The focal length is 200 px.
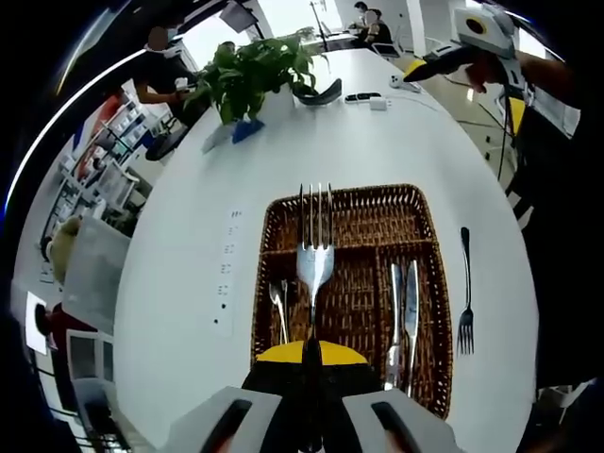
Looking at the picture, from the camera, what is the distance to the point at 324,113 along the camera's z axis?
51.4 centimetres

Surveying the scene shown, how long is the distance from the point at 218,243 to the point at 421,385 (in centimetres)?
44.6

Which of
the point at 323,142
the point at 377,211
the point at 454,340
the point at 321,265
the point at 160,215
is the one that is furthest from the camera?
the point at 160,215

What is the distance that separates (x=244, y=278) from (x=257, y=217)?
12.8cm

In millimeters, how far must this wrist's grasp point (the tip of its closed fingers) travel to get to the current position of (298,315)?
166

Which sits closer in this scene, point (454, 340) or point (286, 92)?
point (454, 340)

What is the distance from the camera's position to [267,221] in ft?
1.04

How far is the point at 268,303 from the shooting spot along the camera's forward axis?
283mm

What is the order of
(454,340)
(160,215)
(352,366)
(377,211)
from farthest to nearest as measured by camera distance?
1. (160,215)
2. (377,211)
3. (454,340)
4. (352,366)

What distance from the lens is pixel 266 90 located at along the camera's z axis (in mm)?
417

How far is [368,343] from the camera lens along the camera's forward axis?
239mm

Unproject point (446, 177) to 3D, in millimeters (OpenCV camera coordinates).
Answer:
(269, -134, 319)

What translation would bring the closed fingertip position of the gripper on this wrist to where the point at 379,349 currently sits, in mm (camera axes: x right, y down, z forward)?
(91, 88, 102)

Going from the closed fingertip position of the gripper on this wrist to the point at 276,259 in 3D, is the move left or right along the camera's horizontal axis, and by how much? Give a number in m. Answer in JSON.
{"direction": "left", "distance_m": 0.052}

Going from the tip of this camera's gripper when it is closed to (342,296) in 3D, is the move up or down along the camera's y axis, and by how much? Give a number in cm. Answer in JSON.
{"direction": "down", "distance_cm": 2.4}

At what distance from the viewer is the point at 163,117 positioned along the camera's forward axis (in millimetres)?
2548

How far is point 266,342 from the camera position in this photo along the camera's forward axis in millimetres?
260

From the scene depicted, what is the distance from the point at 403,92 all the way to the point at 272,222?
648 mm

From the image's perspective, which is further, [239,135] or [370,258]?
[239,135]

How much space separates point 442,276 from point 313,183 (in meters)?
0.29

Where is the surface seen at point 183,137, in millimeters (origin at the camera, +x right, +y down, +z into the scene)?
(-898, -743, 1016)

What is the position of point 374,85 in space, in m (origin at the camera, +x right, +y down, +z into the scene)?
(0.234, -0.609, 0.556)

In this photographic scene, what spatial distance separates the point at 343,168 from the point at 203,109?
4.109 ft

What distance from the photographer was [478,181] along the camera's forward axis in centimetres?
29.6

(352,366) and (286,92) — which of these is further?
(286,92)

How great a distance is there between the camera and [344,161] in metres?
0.40

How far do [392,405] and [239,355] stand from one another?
0.31 metres
